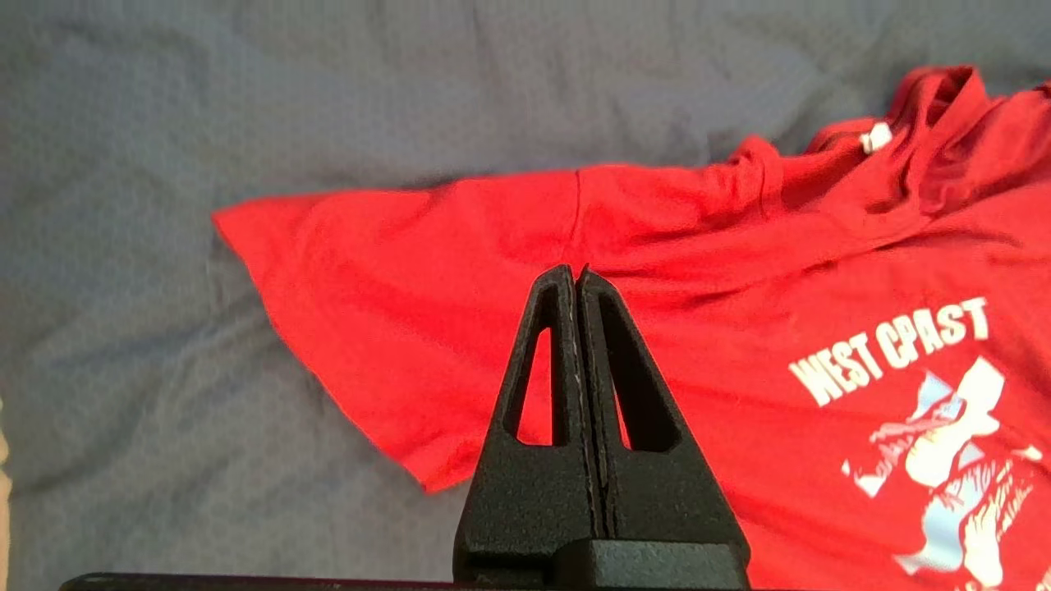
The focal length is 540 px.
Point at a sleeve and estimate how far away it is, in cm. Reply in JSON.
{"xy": [392, 272], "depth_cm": 23.2}
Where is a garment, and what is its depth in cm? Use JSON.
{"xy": [830, 273], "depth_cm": 29.7}
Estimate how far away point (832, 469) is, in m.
0.28
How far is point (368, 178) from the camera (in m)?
0.25
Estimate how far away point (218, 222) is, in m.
0.22
